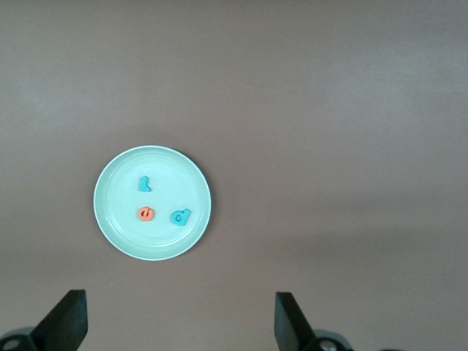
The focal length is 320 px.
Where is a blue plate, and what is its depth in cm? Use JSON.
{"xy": [154, 177], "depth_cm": 55.5}
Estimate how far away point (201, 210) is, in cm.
55.4
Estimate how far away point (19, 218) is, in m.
0.577
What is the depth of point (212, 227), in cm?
57.1
